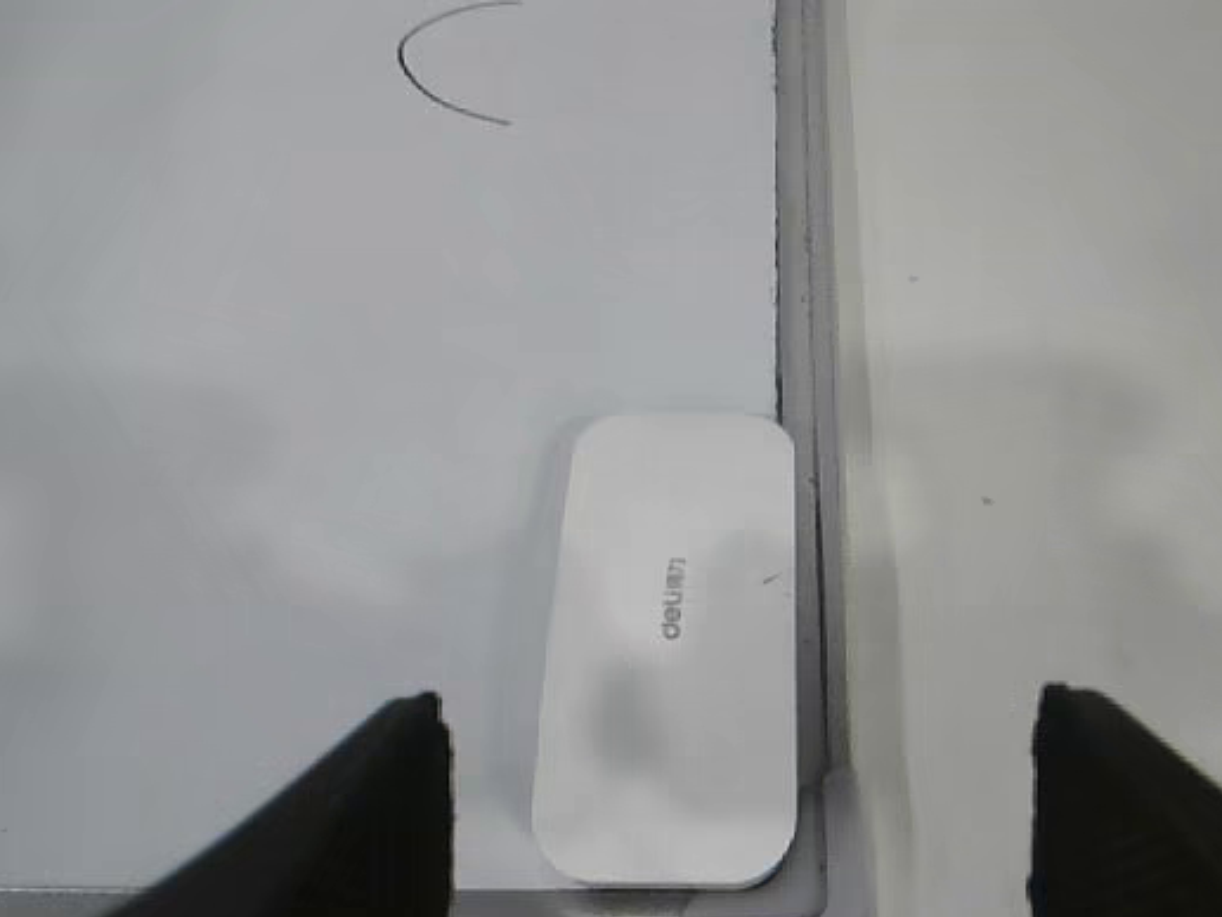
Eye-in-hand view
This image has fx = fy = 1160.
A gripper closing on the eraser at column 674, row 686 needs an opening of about 5.9 centimetres.
